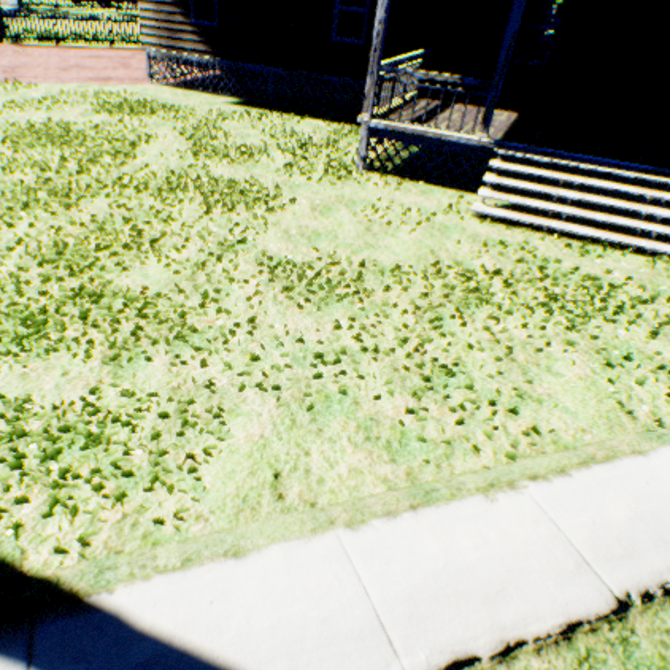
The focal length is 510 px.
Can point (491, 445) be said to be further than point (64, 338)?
No

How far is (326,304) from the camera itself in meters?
7.02

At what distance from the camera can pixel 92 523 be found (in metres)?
3.74

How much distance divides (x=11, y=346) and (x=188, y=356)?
1997mm

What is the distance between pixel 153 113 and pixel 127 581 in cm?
1498

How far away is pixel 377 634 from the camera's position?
128 inches

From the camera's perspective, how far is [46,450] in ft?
13.9

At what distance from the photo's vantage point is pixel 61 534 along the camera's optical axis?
361 centimetres

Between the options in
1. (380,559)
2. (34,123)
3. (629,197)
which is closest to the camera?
(380,559)

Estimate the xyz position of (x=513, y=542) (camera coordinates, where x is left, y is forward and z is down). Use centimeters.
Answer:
(-141, 405, 166)

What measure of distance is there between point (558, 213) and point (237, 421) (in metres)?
8.96

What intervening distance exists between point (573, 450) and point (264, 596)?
340 cm

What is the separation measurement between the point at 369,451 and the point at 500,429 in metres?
1.47

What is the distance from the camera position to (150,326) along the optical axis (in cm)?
612

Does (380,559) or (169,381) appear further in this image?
(169,381)

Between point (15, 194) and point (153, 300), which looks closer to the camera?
point (153, 300)

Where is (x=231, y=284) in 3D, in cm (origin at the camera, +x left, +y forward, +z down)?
(150, 720, -68)

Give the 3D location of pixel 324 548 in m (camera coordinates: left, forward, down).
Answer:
(0.09, 3.75, 1.64)

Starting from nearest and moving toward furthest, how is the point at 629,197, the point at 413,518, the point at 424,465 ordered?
the point at 413,518, the point at 424,465, the point at 629,197

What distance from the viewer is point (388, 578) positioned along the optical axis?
3613mm

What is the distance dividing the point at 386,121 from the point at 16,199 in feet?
25.2

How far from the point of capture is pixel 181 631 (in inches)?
121

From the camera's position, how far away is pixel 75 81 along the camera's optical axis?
18.2 meters
